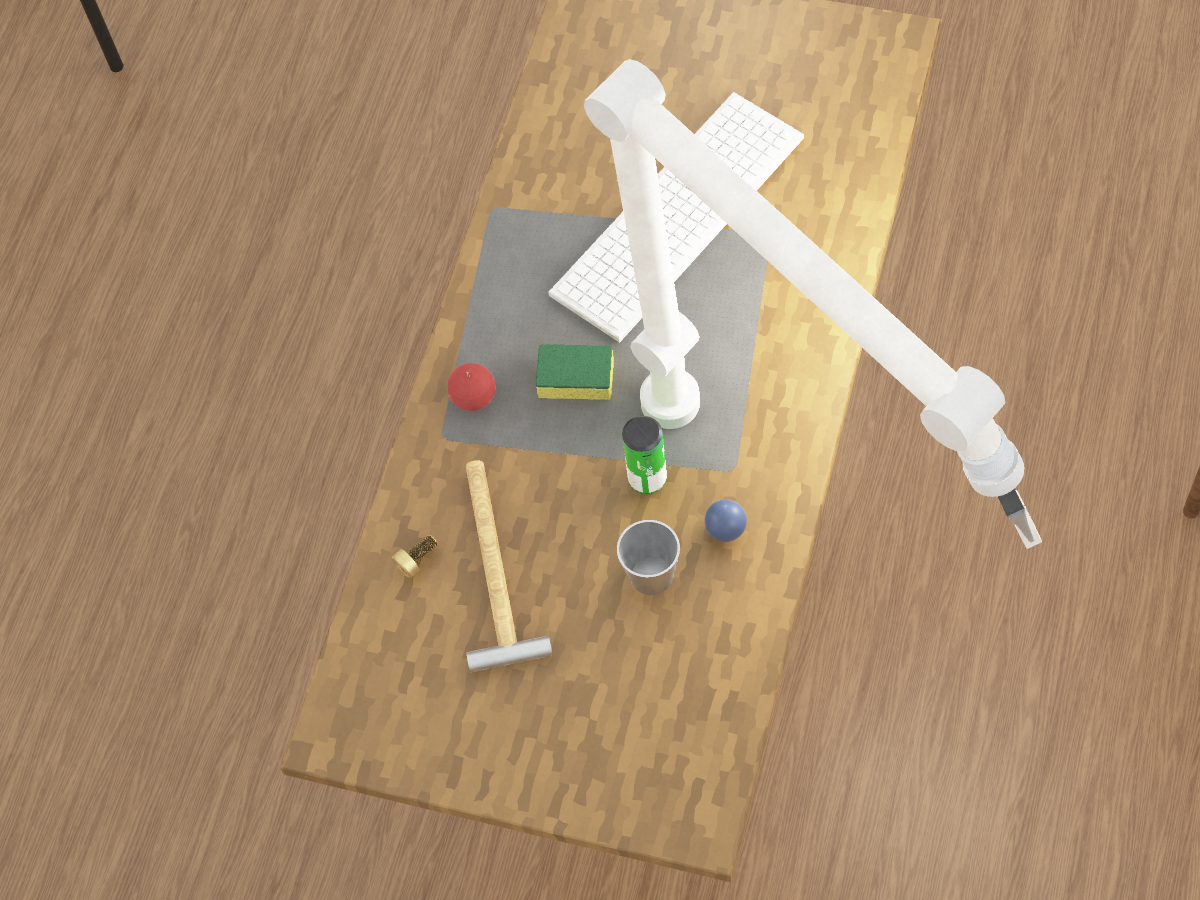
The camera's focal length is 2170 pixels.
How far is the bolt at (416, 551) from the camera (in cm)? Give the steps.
Real size ≈ 6.5 cm
Edges: (399, 569), (432, 536)
Size in pixels = sqrt((432 - 399)^2 + (569 - 536)^2) = 47 px
Distance = focal length * real size / size in pixels = 2170 * 6.5 / 47 = 300.1 cm
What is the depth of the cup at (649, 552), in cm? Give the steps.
Real size ≈ 9.5 cm
Edges: (635, 523), (667, 587)
Size in pixels = sqrt((667 - 635)^2 + (587 - 523)^2) = 72 px
Distance = focal length * real size / size in pixels = 2170 * 9.5 / 72 = 286.3 cm
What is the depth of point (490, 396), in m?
3.002
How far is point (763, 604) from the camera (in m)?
2.868
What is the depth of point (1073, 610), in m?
3.760
